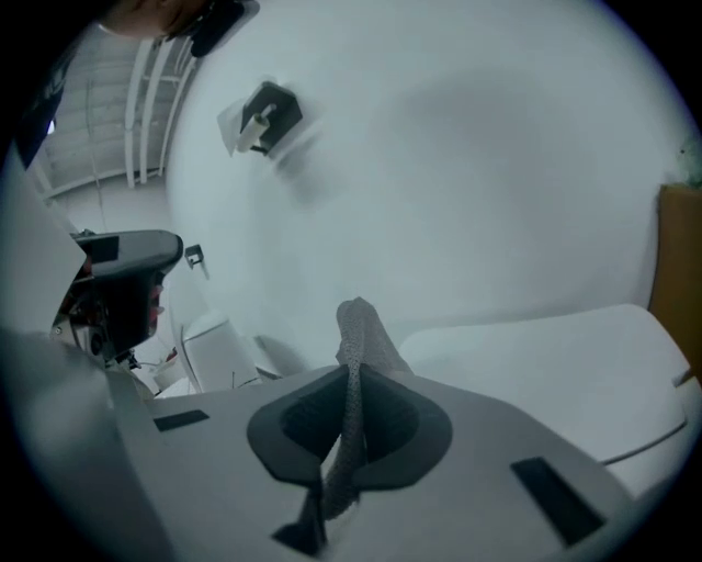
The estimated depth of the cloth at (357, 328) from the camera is 0.12 metres.
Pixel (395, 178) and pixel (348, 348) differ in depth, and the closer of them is pixel (348, 348).
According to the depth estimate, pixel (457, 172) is 0.21 metres from the camera.
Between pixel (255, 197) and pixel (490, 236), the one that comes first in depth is pixel (490, 236).
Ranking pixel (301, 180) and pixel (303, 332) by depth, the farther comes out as pixel (303, 332).
